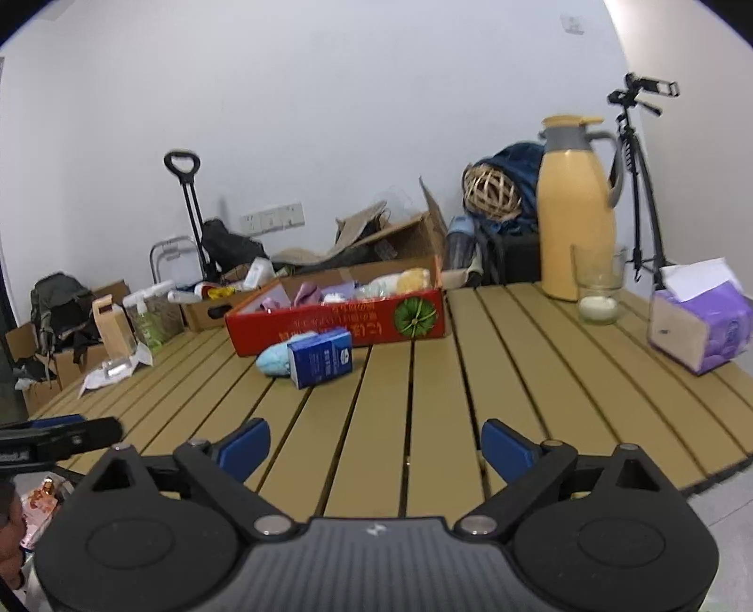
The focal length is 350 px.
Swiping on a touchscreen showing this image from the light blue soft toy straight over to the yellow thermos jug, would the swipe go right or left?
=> Right.
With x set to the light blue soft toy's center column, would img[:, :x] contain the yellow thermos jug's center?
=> No.
